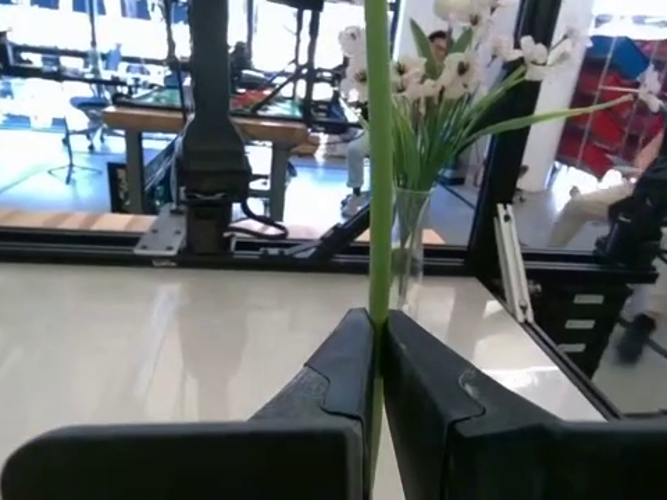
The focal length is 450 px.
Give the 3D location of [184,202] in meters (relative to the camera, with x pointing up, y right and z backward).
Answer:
(0.056, -0.174, -0.524)

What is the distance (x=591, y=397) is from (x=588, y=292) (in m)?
0.28

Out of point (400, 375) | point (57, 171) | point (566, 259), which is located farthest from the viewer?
point (57, 171)

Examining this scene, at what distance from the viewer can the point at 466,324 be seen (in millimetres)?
493

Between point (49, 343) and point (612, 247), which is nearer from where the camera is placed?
point (49, 343)

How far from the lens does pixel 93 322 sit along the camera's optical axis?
1.386 feet

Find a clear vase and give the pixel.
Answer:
(407, 250)

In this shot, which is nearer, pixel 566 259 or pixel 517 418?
pixel 517 418

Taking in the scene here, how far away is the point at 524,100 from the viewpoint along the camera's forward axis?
50.9 cm

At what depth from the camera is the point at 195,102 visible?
1.629 ft

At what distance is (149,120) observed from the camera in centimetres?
165.1

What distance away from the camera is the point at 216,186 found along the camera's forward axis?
0.52 meters

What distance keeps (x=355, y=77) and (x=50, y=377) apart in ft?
1.10

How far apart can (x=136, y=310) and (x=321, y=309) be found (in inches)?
7.43

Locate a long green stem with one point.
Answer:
(375, 181)

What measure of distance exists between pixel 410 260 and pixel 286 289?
148 mm

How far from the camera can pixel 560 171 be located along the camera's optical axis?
4188 mm

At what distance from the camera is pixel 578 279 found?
0.63 m

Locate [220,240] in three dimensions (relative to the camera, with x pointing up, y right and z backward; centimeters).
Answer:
(1.1, -13.8, -55.0)
